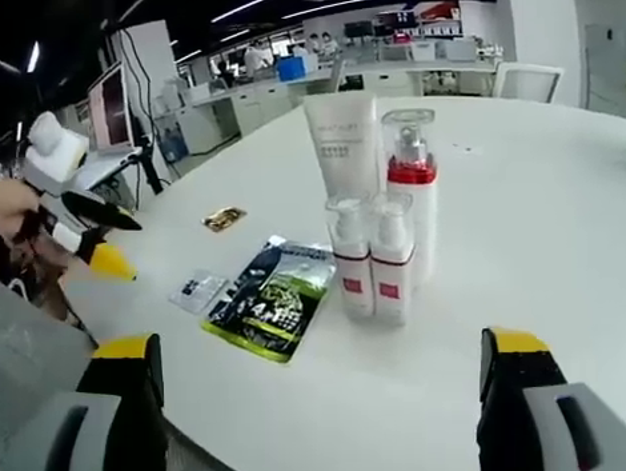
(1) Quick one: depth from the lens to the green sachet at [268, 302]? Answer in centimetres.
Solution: 29
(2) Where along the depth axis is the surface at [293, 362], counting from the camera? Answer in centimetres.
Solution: 23
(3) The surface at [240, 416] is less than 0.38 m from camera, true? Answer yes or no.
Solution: yes
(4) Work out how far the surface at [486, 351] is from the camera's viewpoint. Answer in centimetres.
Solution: 9
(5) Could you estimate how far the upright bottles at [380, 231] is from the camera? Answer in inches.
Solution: 7
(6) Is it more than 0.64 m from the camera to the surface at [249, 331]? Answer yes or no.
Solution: no
